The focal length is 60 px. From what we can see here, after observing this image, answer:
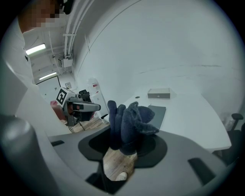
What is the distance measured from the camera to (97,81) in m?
1.54

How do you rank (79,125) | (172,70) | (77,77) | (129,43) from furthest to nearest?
1. (77,77)
2. (79,125)
3. (129,43)
4. (172,70)

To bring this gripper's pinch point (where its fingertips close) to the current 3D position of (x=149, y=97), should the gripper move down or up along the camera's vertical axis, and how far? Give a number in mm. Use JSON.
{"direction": "up", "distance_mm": 45}

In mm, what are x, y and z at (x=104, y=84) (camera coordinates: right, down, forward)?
(-433, -294, 1367)

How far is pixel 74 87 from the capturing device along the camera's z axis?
3470 mm

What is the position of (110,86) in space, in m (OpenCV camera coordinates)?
(-0.277, -0.226, 1.271)

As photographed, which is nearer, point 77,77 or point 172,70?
point 172,70

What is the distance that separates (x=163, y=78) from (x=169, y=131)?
23.94 inches

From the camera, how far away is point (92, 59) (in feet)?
4.31

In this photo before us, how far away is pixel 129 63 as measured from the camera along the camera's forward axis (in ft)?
2.61

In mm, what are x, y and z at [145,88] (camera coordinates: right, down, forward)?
(335, -118, 795)

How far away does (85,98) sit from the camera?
1.99m

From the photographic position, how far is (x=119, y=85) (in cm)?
109.3

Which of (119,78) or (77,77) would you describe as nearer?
(119,78)

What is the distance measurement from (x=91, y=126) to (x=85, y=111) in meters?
1.81

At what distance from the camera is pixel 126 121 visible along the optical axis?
3.15 inches

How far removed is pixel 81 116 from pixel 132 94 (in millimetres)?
854

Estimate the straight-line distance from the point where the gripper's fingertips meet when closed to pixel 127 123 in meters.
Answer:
0.03

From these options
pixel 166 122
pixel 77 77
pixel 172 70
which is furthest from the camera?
pixel 77 77

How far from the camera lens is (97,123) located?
1.64 metres

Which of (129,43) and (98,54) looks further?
(98,54)

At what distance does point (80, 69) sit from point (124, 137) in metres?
3.01

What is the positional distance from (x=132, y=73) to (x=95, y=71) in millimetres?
1119

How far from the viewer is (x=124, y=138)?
7.7 centimetres

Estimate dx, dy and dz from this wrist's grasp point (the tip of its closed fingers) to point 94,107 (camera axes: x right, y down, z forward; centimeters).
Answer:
(-9.9, -1.5, 9.5)

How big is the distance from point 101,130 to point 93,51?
180.8cm

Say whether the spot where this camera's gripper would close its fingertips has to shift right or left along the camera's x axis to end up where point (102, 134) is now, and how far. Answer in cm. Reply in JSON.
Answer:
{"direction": "left", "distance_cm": 2.3}
